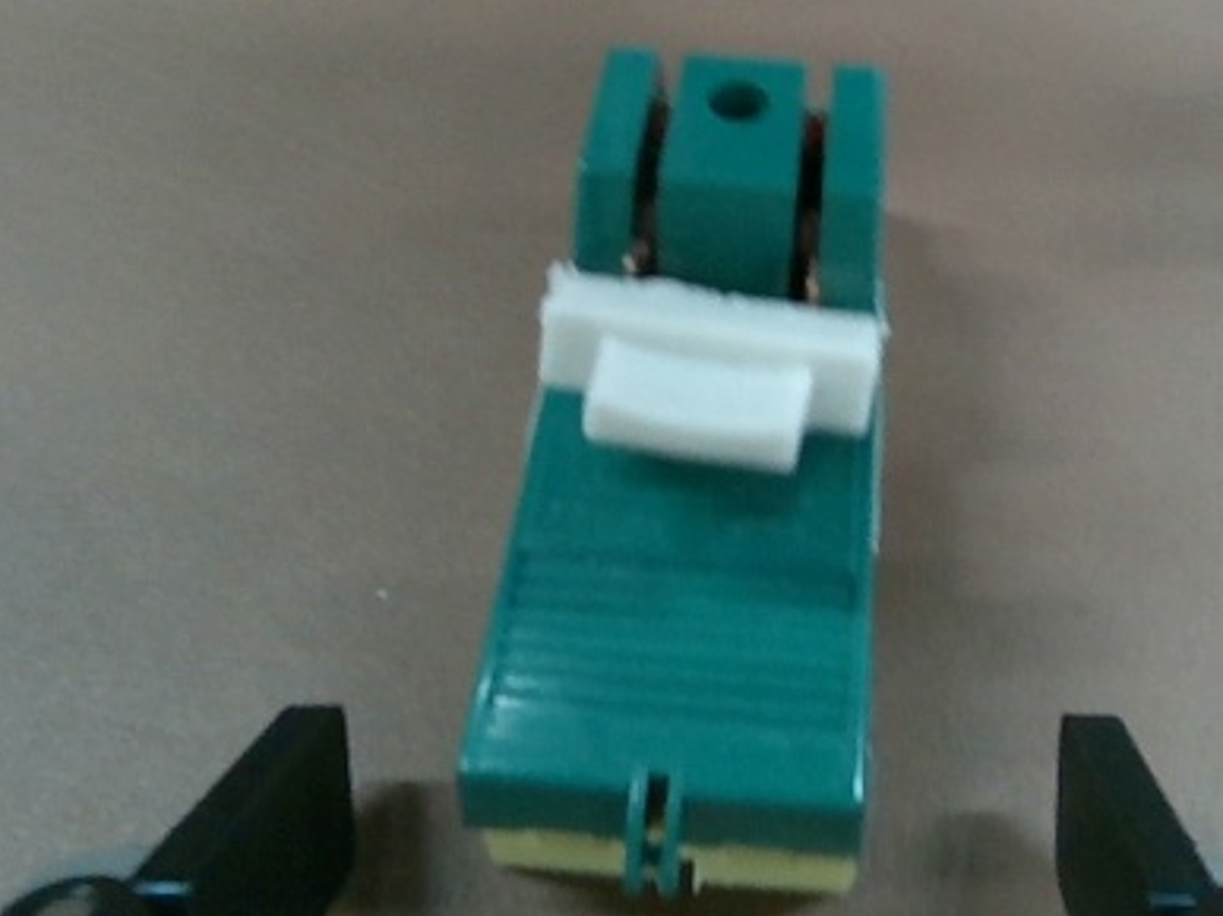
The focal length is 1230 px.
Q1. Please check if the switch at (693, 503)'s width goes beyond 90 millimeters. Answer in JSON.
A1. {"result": false}

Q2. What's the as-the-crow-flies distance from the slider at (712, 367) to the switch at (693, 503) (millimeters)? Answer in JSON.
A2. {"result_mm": 20}

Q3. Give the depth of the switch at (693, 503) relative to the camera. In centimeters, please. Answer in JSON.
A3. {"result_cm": 14.7}

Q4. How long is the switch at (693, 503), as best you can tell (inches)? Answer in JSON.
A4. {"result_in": 4.3}

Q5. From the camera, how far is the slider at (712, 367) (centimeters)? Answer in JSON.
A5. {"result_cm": 13.5}

